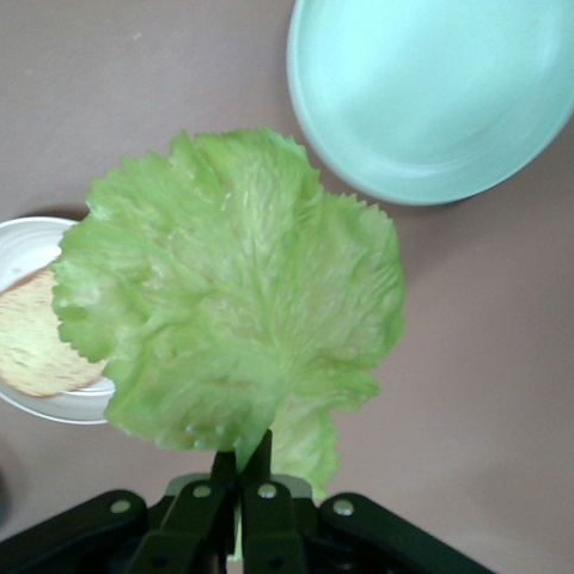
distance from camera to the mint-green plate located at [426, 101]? 0.330m
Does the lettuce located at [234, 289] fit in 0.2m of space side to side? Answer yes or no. Yes
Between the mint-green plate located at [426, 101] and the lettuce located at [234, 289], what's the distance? 0.264m
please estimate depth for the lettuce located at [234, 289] 0.136m
